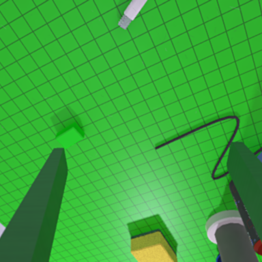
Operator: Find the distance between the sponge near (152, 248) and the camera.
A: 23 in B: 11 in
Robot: A
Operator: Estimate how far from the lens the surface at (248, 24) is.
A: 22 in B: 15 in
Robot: B
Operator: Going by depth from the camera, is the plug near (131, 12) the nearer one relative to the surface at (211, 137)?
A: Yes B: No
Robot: A
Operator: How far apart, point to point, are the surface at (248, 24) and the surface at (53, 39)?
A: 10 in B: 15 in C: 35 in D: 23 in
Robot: A
